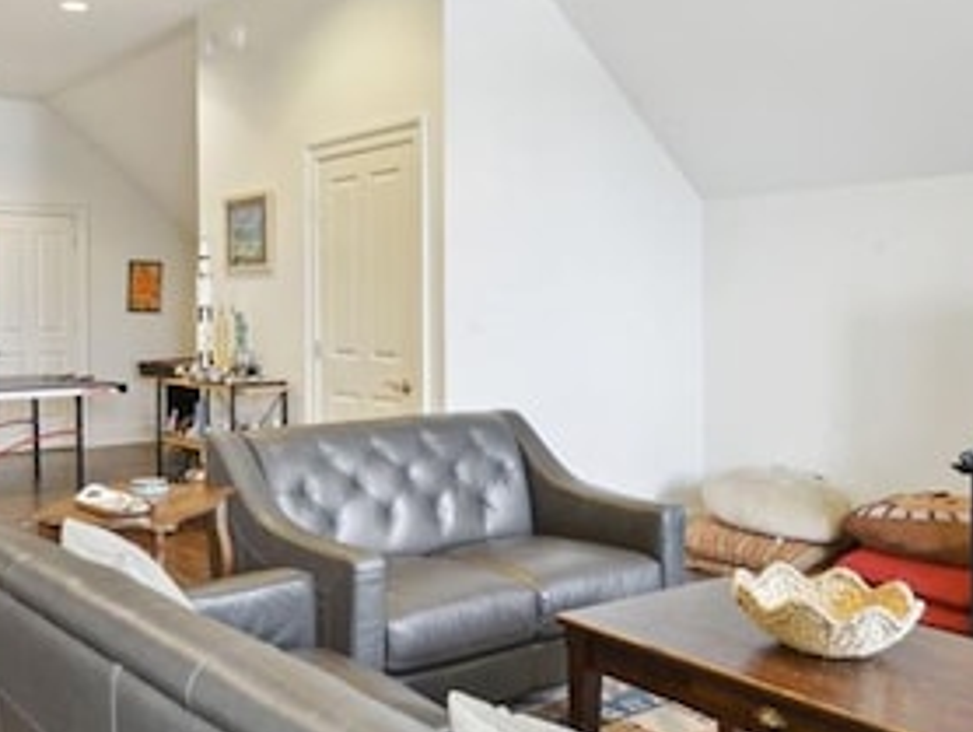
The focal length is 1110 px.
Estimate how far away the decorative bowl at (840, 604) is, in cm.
238.7
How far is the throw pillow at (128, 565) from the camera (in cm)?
209.9
